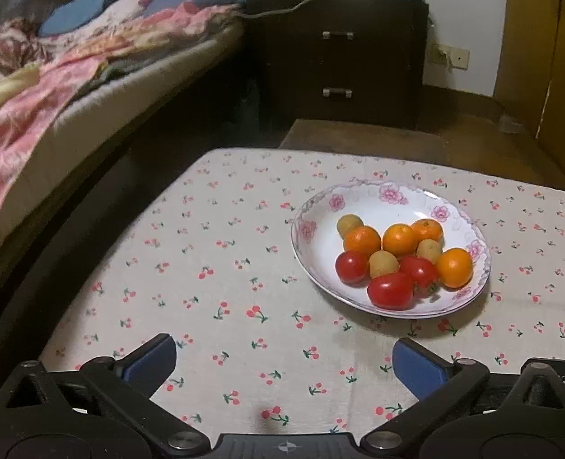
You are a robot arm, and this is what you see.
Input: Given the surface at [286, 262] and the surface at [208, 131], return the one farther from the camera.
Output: The surface at [208, 131]
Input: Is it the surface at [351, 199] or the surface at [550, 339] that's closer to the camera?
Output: The surface at [550, 339]
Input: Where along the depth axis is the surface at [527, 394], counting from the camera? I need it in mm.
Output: 65 millimetres
